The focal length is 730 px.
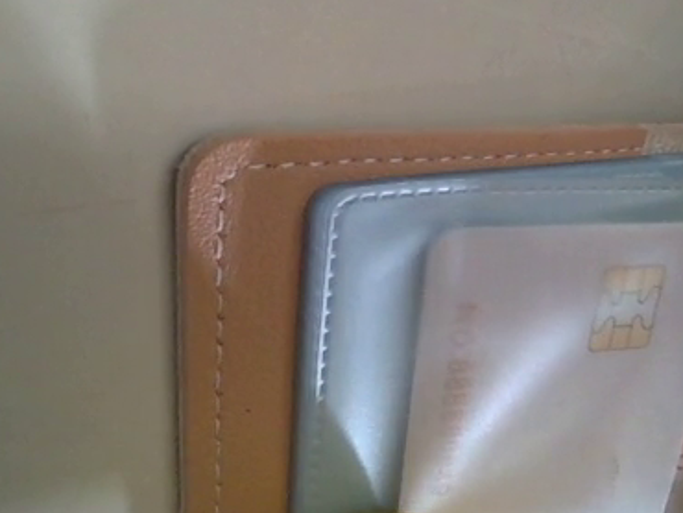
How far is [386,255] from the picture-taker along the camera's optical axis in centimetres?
7.6

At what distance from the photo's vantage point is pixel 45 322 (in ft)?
0.211

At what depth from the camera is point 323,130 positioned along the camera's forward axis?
73mm

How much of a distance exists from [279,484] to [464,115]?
0.047 meters

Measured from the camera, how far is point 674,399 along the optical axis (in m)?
0.096

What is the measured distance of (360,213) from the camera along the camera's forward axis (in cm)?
7.3

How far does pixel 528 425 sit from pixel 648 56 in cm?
5.2

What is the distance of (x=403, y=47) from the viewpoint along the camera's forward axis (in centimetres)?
7.5

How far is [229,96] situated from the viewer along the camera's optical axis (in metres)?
0.066

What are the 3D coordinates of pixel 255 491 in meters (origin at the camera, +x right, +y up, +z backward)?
(-0.010, -0.027, -0.081)

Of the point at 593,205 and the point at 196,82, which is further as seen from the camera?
the point at 593,205

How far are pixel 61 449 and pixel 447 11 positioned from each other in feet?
0.192

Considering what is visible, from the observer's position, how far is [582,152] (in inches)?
3.49

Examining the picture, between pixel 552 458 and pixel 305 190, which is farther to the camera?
pixel 552 458

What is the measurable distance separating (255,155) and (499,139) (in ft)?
0.096

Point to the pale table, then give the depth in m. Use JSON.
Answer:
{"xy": [6, 119], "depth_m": 0.057}

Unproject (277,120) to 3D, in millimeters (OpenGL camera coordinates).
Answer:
(-6, 13, -70)

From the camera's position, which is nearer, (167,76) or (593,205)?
(167,76)
